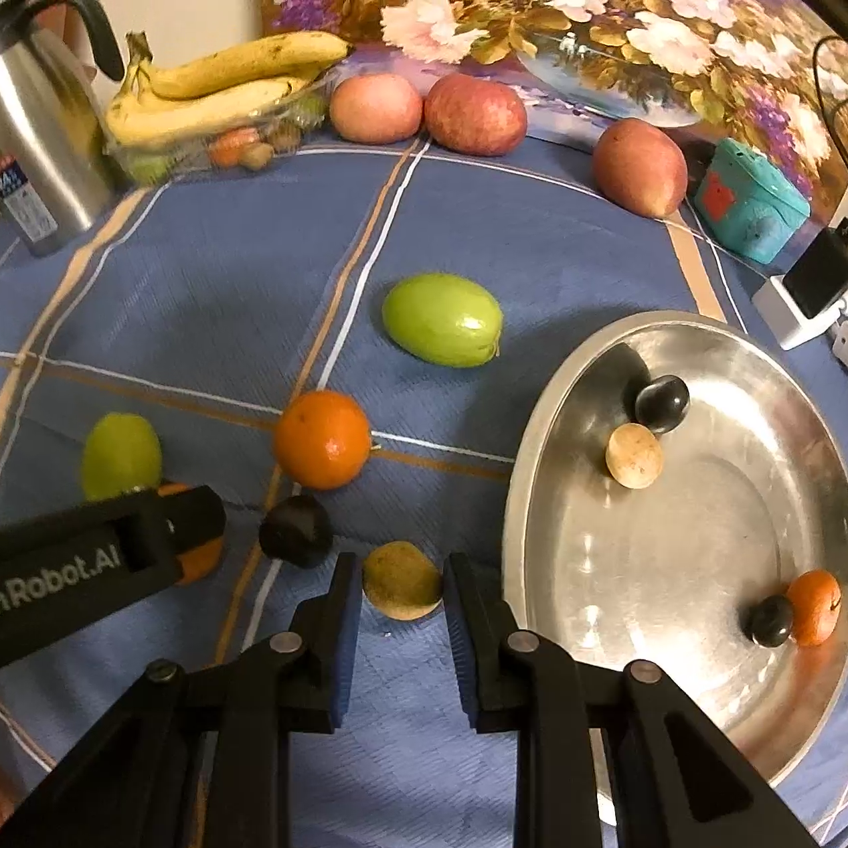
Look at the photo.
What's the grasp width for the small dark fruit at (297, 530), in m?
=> About 0.025 m across.
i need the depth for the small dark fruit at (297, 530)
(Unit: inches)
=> Maybe 5.4 in.
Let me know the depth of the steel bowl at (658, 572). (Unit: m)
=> I'd say 0.144 m.
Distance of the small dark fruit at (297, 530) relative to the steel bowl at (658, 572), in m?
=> About 0.147 m, straight-line.
